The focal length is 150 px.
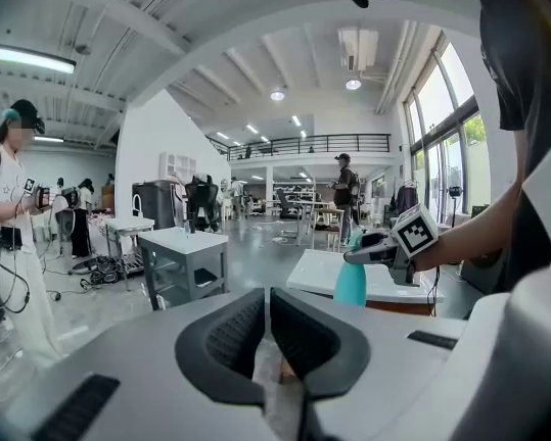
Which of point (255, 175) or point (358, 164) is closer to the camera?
point (358, 164)

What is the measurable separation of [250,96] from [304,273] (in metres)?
9.143

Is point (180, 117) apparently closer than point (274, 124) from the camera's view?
Yes

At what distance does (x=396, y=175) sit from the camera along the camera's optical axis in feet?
16.796

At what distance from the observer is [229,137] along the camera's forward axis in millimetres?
8064

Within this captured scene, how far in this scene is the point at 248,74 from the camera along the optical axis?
16.510 feet

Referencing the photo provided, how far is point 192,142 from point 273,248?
4.131 metres

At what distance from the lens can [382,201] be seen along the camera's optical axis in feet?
18.479

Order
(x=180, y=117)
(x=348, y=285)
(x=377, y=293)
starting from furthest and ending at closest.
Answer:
1. (x=180, y=117)
2. (x=377, y=293)
3. (x=348, y=285)

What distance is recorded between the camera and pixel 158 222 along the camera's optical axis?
222.8cm

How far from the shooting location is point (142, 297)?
1.379 meters

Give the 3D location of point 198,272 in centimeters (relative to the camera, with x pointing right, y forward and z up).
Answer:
(-71.8, 132.4, -49.3)

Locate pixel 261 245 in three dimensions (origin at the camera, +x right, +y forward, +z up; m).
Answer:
(-0.272, 2.919, -0.482)

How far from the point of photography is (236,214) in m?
6.369

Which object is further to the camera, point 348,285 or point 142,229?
point 142,229

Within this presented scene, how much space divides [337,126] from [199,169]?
6.080 metres

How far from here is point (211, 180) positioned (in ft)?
7.924

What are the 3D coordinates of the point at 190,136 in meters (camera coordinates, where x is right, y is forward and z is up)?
(-2.620, 4.010, 2.614)

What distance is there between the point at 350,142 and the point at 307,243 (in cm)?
554.6

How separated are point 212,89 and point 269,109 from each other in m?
3.099

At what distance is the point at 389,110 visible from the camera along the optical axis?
4869 millimetres

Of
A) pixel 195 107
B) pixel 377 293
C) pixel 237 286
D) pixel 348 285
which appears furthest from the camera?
pixel 195 107

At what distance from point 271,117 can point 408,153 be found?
6130 mm
